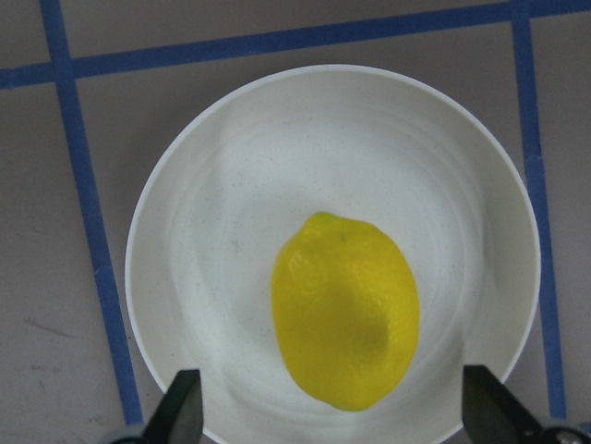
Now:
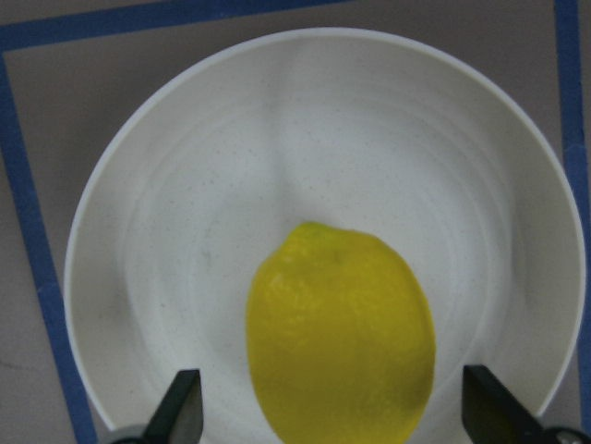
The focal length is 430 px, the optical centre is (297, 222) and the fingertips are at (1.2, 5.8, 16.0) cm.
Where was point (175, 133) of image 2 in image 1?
[214, 144]
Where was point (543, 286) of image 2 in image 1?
[508, 270]
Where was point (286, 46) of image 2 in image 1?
[302, 78]
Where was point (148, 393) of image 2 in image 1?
[185, 357]
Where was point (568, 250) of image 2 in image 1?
[526, 240]
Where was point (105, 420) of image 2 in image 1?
[153, 375]
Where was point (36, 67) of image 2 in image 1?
[102, 92]
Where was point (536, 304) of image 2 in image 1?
[503, 285]
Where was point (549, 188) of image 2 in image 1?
[510, 190]
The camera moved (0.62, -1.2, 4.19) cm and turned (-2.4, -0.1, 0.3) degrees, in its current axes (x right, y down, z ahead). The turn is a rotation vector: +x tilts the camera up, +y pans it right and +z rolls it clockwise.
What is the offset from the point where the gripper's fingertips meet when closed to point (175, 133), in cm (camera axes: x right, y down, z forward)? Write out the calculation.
Same point in image 1: (214, 144)
Lens distortion: small
With the camera's turn undone = (214, 144) rotated by (2.4, 0.1, -0.3) degrees = (214, 126)
Parallax in x = 214 − 175 = 39 px
Pixels from centre = 214 − 297 = -83 px
Depth = (focal length × move right − pixels from centre × move ahead) ÷ parallax = (430 × 0.62 − (-83) × 4.19) ÷ 39 = (266.6 − (-347.77)) ÷ 39 = 614.37 ÷ 39 = 15.8 cm
Right of the camera = (x − centre x) × depth ÷ focal length = (175 − 297) × 15.8 ÷ 430 = -4.5 cm
Down from the camera = (y − centre y) × depth ÷ focal length = (133 − 222) × 15.8 ÷ 430 = -3.3 cm
Offset = (right, down, depth) − fingertips = (-4.5, -3.3, 15.8) − (1.2, 5.8, 16.0) = (-5.7, -9.1, -0.2) cm
Between the fingers? no
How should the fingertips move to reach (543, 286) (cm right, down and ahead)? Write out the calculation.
Same point in image 1: (508, 270)
Lens distortion: small
With the camera's turn undone = (508, 270) rotated by (2.4, 0.1, -0.3) degrees = (508, 251)
Parallax in x = 508 − 543 = -35 px
Pixels from centre = 508 − 297 = 211 px
Depth = (focal length × move right − pixels from centre × move ahead) ÷ parallax = (430 × 0.62 − 211 × 4.19) ÷ (-35) = (266.6 − 884.09) ÷ (-35) = -617.49 ÷ (-35) = 17.6 cm
Right of the camera = (x − centre x) × depth ÷ focal length = (543 − 297) × 17.6 ÷ 430 = 10.1 cm
Down from the camera = (y − centre y) × depth ÷ focal length = (286 − 222) × 17.6 ÷ 430 = 2.6 cm
Offset = (right, down, depth) − fingertips = (10.1, 2.6, 17.6) − (1.2, 5.8, 16.0) = (8.9, -3.2, 1.6) cm
Between the fingers? no
